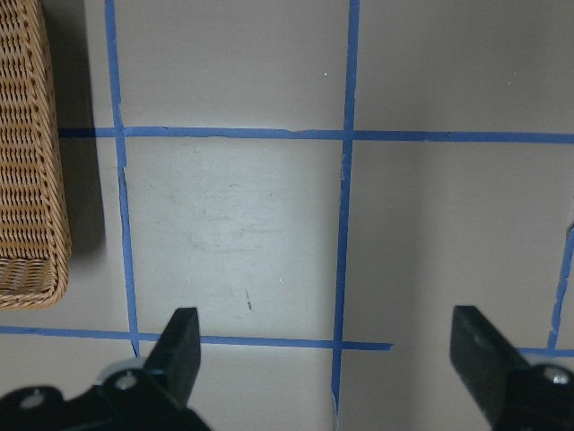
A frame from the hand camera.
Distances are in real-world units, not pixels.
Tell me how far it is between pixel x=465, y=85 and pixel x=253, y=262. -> 28.6 centimetres.
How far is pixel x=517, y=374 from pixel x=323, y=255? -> 35.9 centimetres.
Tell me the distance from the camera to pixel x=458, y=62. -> 40.9 centimetres.
